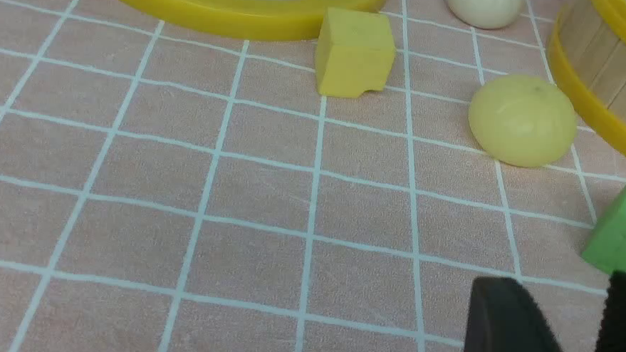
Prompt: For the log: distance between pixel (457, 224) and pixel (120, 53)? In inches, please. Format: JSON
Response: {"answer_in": 8.2}

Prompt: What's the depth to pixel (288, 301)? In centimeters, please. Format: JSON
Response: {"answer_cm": 27.4}

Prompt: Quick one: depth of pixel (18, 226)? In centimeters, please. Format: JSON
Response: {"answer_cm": 26.3}

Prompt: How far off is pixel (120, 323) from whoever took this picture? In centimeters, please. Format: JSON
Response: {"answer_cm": 24.6}

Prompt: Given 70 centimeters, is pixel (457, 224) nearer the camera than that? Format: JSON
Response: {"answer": true}

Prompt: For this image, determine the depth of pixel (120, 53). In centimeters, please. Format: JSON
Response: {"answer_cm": 36.1}

